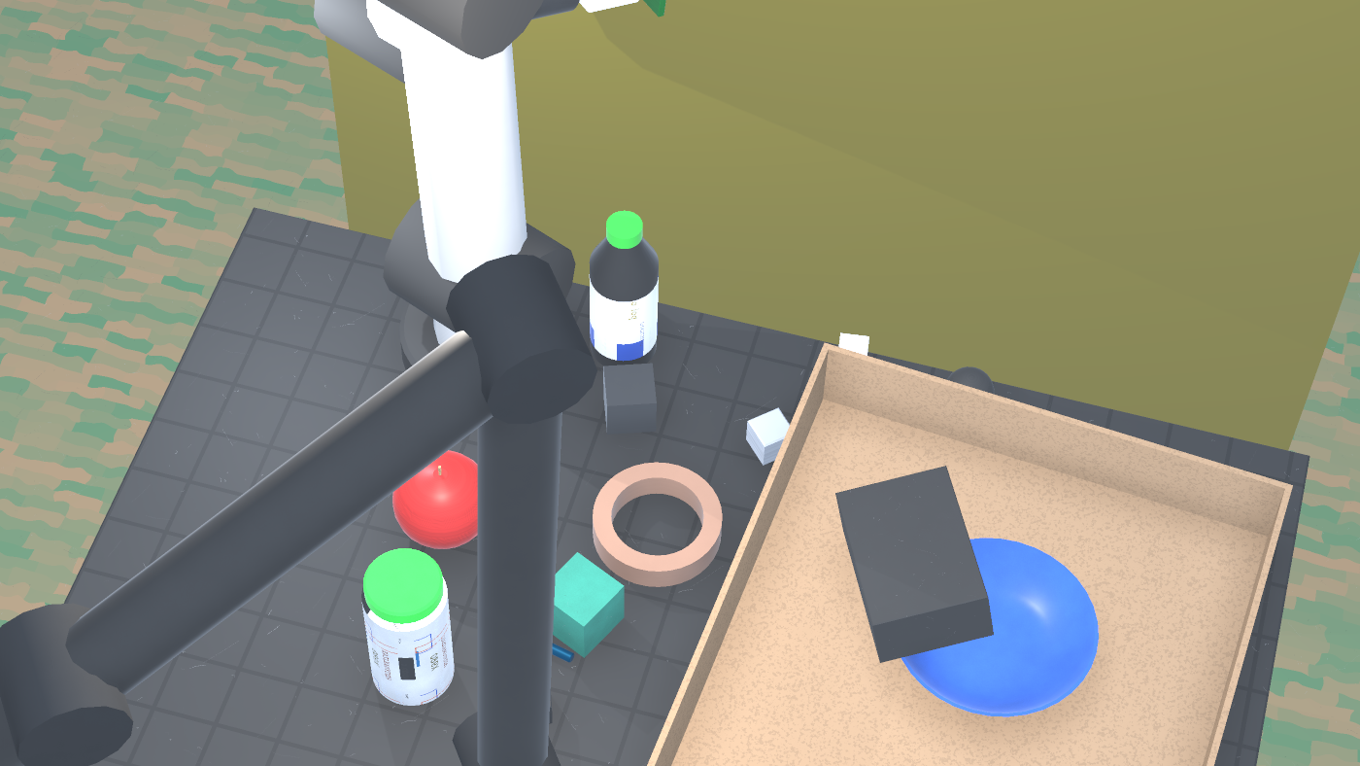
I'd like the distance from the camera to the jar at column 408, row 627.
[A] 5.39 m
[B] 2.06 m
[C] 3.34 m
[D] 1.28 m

[B] 2.06 m

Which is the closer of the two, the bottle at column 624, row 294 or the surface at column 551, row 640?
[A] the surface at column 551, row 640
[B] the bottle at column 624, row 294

[A] the surface at column 551, row 640

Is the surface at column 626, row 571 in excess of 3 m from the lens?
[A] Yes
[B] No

[B] No

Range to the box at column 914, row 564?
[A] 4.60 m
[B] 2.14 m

[B] 2.14 m

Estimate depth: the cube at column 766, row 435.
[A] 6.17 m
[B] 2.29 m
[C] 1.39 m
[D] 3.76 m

[B] 2.29 m

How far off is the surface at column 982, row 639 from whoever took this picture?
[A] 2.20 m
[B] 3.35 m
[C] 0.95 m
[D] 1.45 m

[A] 2.20 m

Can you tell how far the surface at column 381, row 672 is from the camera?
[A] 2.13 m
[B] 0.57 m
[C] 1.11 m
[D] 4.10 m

[A] 2.13 m

